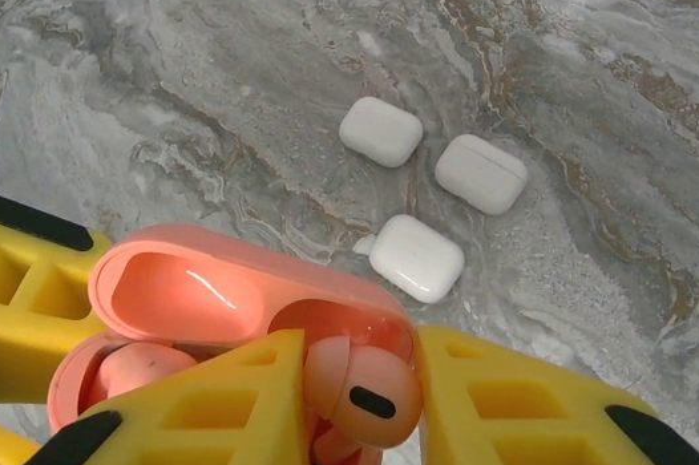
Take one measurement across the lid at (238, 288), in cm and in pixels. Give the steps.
Physical size ≈ 5.3 cm
Edge pixels: (91, 278), (396, 300)
Size in pixels = √((396 − 91)² + (300 − 278)²) = 306 px
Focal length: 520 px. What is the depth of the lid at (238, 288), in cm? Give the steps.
Depth = focal length × physical size ÷ size in pixels = 520 × 5.3 ÷ 306 = 9.0 cm
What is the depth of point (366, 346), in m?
0.094
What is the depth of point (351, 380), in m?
0.082
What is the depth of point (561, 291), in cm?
33.1
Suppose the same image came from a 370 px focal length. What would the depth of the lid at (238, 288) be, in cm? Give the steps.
Depth = focal length × physical size ÷ size in pixels = 370 × 5.3 ÷ 306 = 6.4 cm
